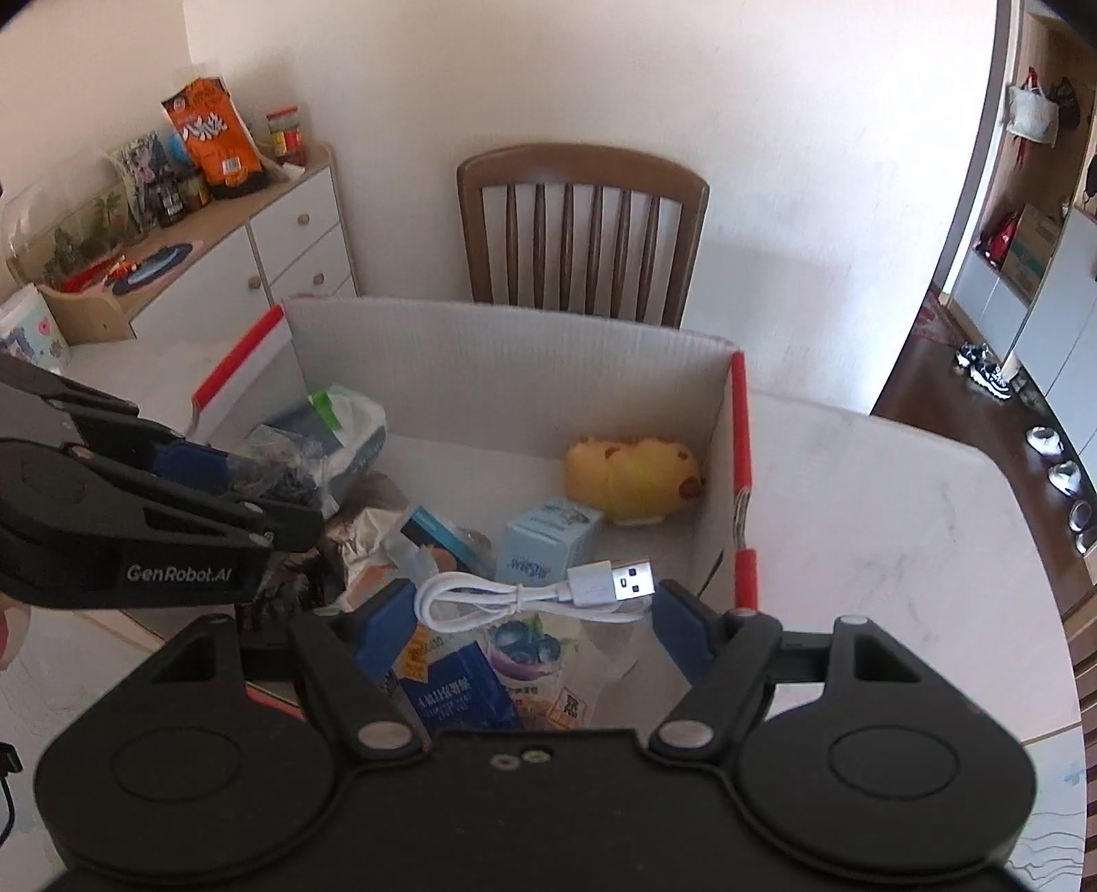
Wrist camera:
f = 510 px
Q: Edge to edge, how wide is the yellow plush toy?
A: 4.3cm.
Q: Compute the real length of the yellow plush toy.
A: 7.4cm.
